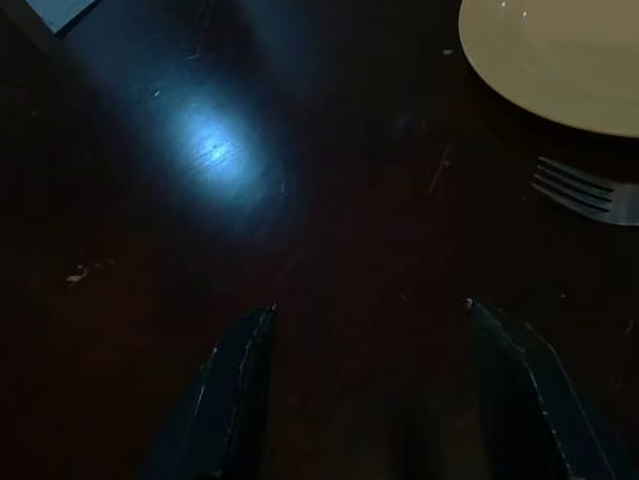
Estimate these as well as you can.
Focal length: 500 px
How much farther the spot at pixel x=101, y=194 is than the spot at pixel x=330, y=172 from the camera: 5.8 cm.
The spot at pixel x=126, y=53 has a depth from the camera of 41.6 cm.
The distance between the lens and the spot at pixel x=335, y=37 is 33.1 cm.
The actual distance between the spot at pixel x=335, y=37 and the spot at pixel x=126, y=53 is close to 19.1 cm.
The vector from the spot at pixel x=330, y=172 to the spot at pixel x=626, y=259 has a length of 14.2 cm.
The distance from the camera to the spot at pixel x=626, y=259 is 18.1 cm.
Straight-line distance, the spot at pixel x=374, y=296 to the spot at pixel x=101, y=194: 20.3 cm.
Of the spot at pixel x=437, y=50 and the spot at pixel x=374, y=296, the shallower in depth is the spot at pixel x=374, y=296.
